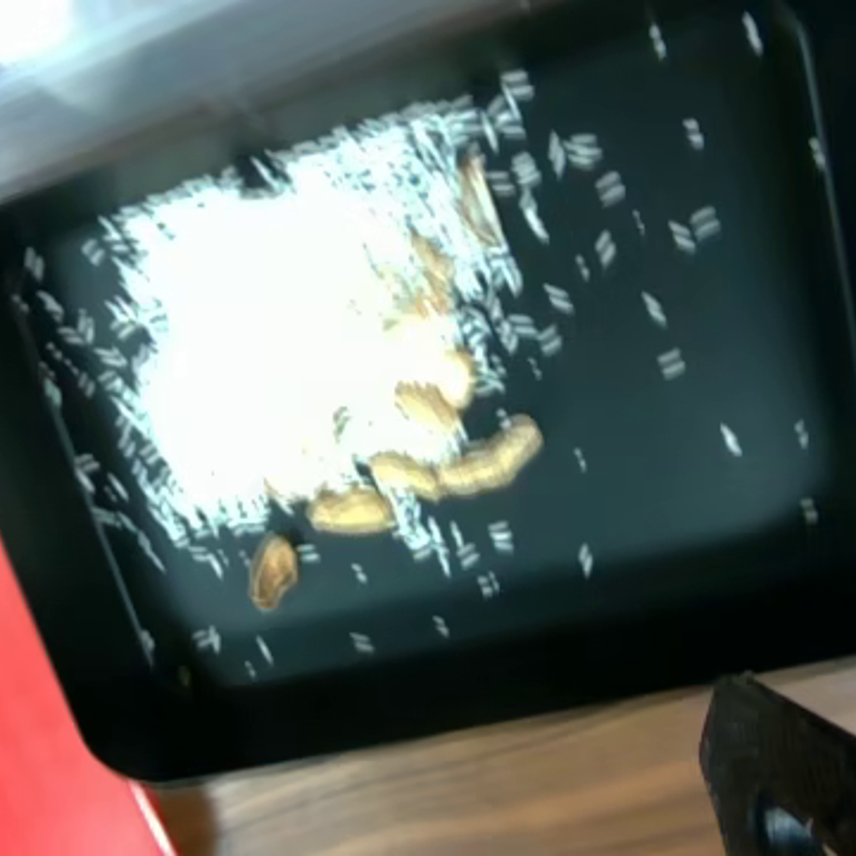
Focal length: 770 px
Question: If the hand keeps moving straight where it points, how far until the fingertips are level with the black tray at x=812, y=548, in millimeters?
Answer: 129 mm.

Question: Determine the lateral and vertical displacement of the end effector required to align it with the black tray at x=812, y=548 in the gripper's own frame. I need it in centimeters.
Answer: Right: 14.7 cm, down: 6.2 cm.

